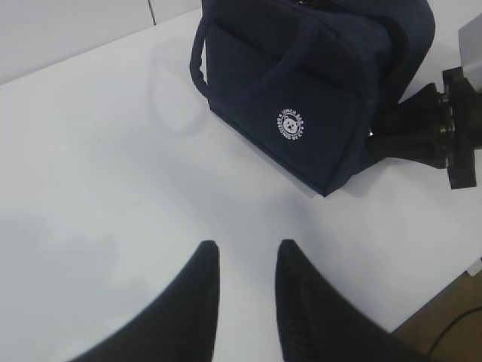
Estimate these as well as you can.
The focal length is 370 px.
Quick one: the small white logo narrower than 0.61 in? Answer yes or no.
No

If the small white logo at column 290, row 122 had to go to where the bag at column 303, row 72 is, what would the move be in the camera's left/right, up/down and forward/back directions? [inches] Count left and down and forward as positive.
-0.2, -1.5, -2.2

